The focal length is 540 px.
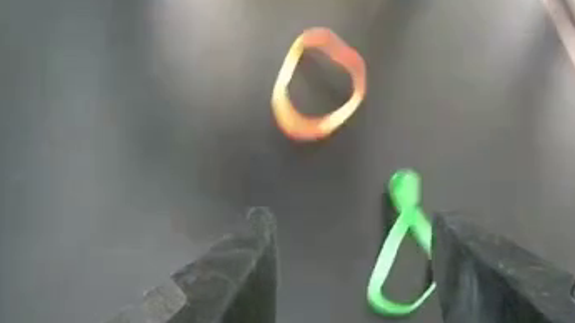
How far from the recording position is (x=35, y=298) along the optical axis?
0.209 metres

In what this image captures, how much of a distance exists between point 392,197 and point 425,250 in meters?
0.031

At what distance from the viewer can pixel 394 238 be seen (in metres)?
0.256

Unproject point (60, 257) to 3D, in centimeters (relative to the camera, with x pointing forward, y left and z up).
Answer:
(22.0, 9.0, -3.8)

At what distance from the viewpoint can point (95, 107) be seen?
10.30 inches

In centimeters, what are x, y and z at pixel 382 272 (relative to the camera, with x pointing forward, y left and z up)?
(24.7, -4.4, -5.0)

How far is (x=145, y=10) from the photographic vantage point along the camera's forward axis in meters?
0.304

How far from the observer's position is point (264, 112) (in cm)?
28.4

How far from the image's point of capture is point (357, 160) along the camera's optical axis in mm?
282

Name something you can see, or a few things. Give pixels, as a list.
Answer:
- green band (400, 248)

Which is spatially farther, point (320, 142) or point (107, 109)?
point (320, 142)

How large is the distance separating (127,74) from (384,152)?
0.459 ft

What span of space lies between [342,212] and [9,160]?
0.151 meters

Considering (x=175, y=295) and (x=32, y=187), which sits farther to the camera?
(x=32, y=187)

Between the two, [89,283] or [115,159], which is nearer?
[89,283]

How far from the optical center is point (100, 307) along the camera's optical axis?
0.213 metres

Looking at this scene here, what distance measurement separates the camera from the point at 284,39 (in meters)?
0.318
